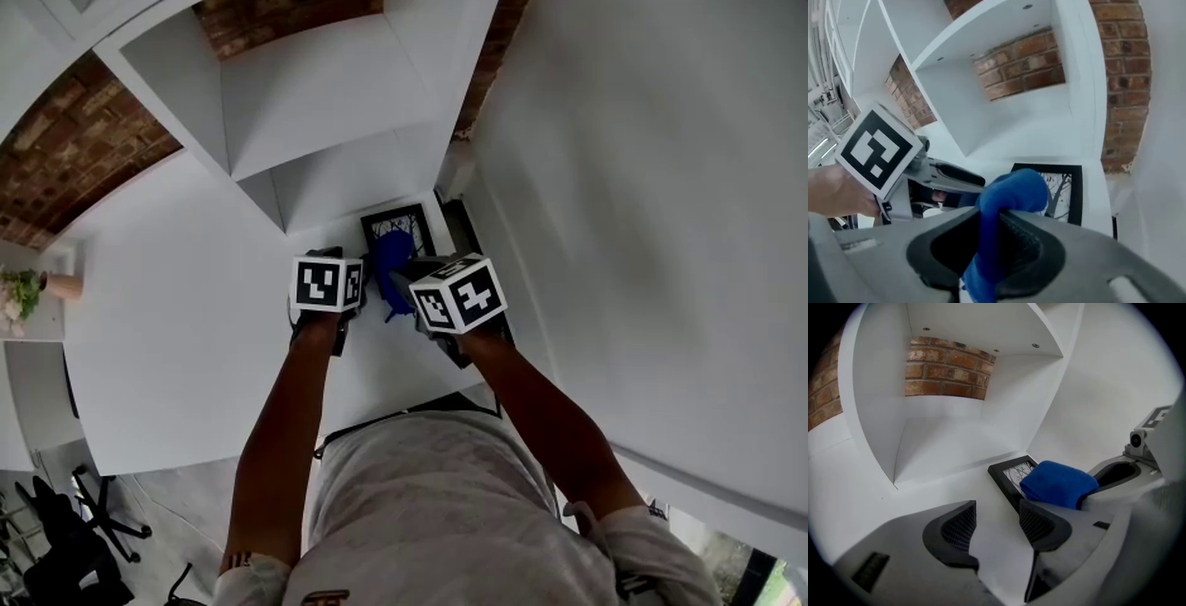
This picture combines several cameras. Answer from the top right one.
range to the soft blue folded cloth at 1009,196 (centimeters) ... 10.6
depth at the surface at 923,204 (centimeters) ... 12.1
camera depth of the surface at 944,41 (centimeters) ... 12.8
the surface at 1009,205 depth estimate (centimeters) ... 10.3
measured depth of the surface at 1055,215 (centimeters) ... 12.9
farther from viewpoint the surface at 1093,197 vs the surface at 985,114 ... surface at 985,114
camera depth of the surface at 914,140 (centimeters) ... 8.8
